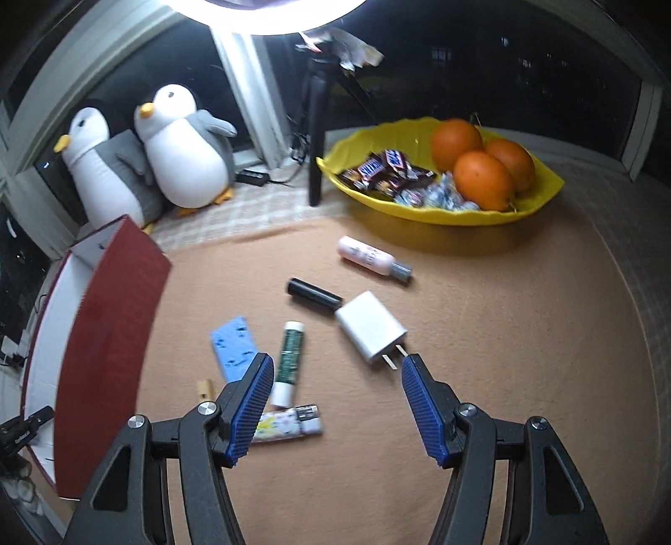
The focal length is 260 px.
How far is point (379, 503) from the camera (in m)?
0.139
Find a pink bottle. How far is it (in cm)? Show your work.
Location: (371, 258)
Opposite edges: (338, 244), (411, 275)
Size in the image = sqrt((411 - 338)^2 + (275 - 244)^2) = 79 px
Real size: about 7.3 cm
Depth = focal length * real size / size in the image = 260 * 7.3 / 79 = 24.0 cm
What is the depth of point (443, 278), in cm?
22.6
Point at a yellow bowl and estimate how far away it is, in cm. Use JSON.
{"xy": [406, 135], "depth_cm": 31.1}
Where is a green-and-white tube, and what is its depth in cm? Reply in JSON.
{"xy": [287, 373], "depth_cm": 19.0}
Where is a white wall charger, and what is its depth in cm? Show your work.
Location: (364, 318)
Opposite edges: (356, 347), (394, 318)
Size in the image = sqrt((394 - 356)^2 + (347 - 318)^2) = 48 px
Real size: about 3.6 cm
Depth = focal length * real size / size in the image = 260 * 3.6 / 48 = 19.5 cm
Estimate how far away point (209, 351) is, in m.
0.224
